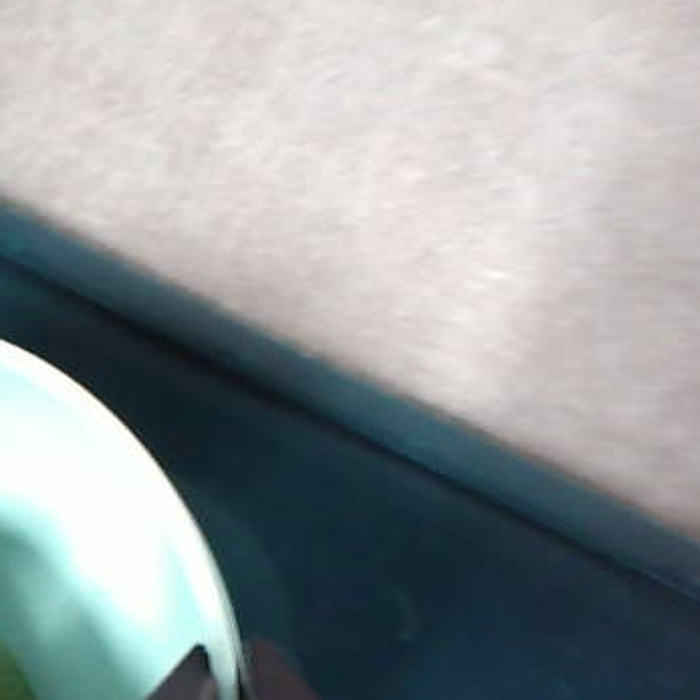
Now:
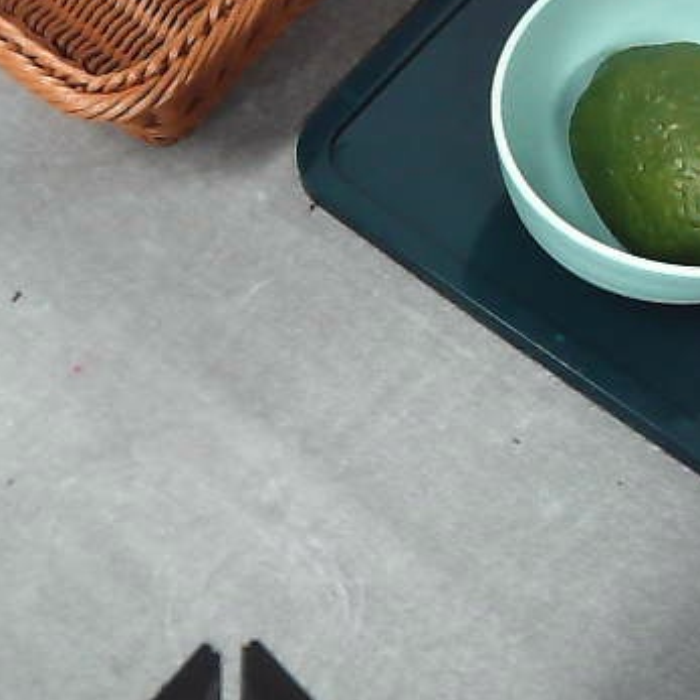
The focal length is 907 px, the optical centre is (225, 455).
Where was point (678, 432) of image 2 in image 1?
out of view
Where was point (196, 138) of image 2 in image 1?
out of view
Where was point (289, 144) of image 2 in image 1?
out of view
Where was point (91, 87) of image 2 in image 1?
out of view
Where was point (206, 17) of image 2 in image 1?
out of view
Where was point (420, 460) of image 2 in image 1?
out of view
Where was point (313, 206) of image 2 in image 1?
out of view
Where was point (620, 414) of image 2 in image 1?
out of view
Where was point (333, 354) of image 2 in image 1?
out of view
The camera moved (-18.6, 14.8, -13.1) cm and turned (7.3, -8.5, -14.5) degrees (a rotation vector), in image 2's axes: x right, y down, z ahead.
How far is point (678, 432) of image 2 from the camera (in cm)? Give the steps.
Match in image 1: out of view, so can't triangulate
Depth by eye ≈ 29.2 cm
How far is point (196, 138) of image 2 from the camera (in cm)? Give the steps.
Match in image 1: out of view, so can't triangulate
Depth by eye ≈ 36.9 cm
